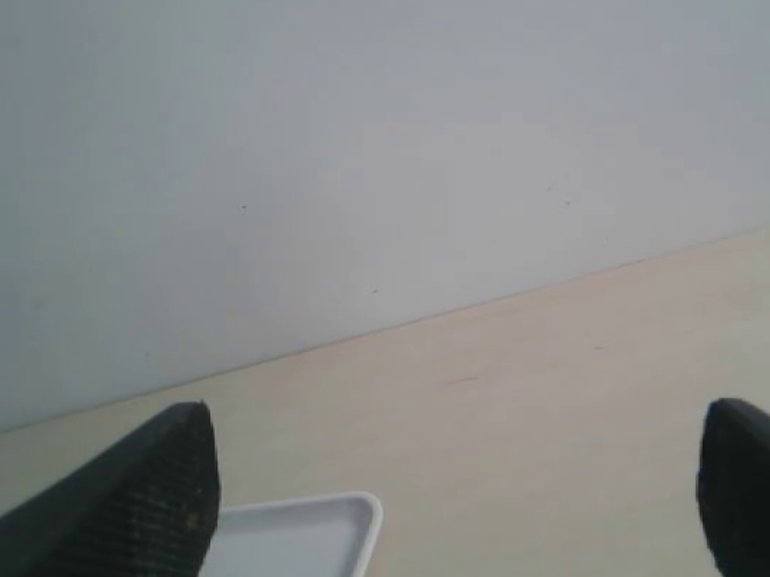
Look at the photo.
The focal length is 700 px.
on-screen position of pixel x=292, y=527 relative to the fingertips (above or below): below
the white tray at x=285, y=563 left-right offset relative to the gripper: left by 10.4 centimeters
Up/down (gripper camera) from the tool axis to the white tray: down
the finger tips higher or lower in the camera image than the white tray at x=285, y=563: higher
